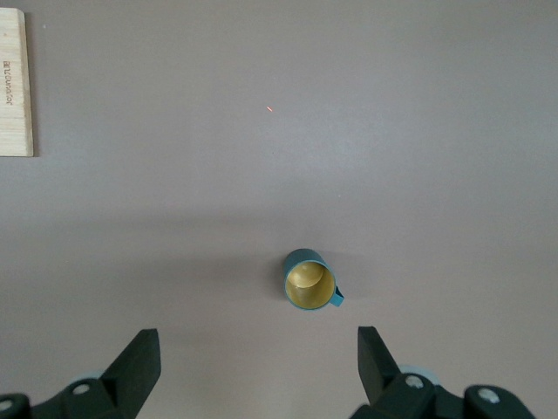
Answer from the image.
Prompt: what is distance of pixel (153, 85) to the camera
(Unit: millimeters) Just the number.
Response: 582

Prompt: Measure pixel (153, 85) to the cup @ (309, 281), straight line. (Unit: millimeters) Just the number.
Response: 442

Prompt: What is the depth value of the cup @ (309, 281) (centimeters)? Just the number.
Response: 61.3

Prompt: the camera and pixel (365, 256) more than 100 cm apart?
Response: No.

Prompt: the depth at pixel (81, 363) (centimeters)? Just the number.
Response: 63.3

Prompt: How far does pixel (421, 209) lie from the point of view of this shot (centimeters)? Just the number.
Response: 61.3

